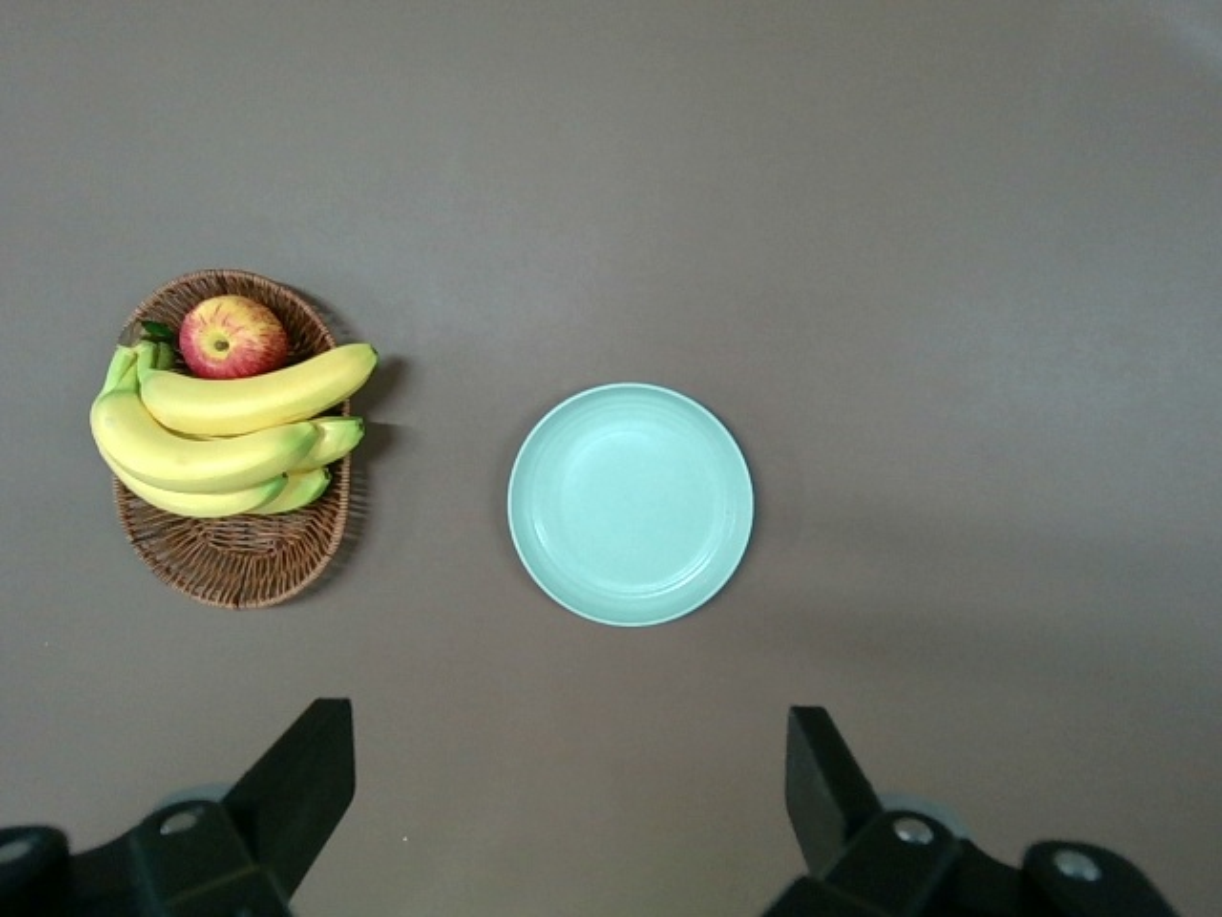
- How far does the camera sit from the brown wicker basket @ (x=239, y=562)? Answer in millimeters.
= 637
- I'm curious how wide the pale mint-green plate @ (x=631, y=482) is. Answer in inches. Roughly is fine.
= 8
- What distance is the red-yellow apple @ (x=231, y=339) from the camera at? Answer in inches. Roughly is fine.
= 22
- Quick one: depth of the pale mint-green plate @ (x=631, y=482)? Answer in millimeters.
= 618
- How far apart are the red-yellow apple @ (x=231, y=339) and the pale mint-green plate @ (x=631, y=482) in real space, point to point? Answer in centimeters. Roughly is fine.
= 33
